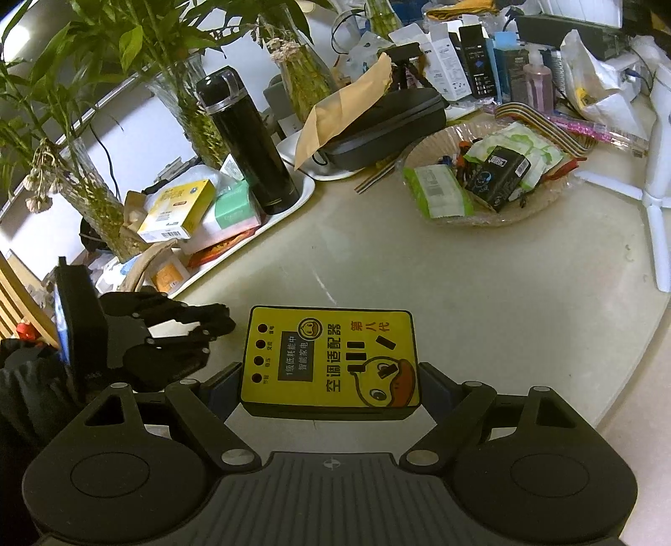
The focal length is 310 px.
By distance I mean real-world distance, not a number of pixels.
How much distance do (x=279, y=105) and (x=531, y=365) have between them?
824 millimetres

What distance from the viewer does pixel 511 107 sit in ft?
1.148

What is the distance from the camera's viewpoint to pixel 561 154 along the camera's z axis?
0.957 feet

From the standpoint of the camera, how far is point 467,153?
372mm

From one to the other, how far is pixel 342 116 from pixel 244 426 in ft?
1.321

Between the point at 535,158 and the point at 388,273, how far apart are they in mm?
230

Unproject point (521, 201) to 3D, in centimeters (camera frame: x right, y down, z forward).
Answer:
(21.1, -10.0, 29.4)

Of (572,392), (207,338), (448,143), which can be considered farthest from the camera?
(448,143)

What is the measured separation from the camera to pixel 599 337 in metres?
0.196

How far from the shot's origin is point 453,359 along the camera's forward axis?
244 millimetres

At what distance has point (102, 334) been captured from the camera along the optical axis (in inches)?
7.05

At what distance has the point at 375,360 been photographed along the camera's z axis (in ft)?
0.404

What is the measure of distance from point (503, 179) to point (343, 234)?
0.679ft

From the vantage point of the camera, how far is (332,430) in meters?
0.243

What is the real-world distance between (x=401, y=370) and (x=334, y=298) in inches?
8.50

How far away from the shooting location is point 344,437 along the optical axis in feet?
0.776

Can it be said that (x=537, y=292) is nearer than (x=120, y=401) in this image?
No

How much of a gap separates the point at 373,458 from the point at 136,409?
0.060 meters

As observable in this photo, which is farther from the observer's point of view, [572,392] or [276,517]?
[572,392]

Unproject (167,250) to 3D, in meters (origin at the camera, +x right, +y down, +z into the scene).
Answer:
(-0.238, -0.060, 0.410)

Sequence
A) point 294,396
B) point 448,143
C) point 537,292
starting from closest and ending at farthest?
1. point 294,396
2. point 537,292
3. point 448,143

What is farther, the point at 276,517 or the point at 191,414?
the point at 191,414

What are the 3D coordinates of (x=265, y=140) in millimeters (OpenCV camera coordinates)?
(-94, -215, 403)
